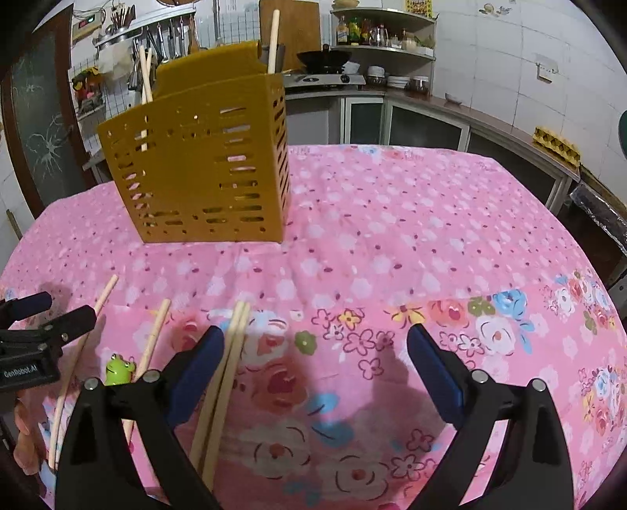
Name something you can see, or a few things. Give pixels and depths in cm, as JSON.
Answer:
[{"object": "perforated yellow utensil holder", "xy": [200, 173], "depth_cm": 15.3}, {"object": "paired chopsticks", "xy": [223, 377], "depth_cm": 11.6}]

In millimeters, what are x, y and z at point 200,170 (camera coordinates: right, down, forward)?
(-81, -63, 151)

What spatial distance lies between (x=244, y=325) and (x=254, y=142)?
11.6 cm

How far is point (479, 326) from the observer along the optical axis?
0.436 feet

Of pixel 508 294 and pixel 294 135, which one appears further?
pixel 294 135

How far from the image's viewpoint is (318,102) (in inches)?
40.09

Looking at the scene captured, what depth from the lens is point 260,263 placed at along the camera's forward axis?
178 mm

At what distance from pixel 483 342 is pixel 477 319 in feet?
0.059

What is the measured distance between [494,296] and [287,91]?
112.1 cm

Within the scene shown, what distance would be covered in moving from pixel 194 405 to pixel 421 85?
74.12 inches

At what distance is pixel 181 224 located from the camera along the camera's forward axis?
7.27 inches

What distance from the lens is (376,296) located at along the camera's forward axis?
15.5 cm

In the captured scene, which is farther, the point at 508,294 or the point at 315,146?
the point at 315,146

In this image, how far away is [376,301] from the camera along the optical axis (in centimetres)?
15.2

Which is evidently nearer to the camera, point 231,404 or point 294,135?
point 231,404

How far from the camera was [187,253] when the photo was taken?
0.611 ft

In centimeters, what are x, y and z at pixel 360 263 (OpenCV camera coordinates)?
(3.4, 0.4, 17.6)

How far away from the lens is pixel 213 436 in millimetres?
91
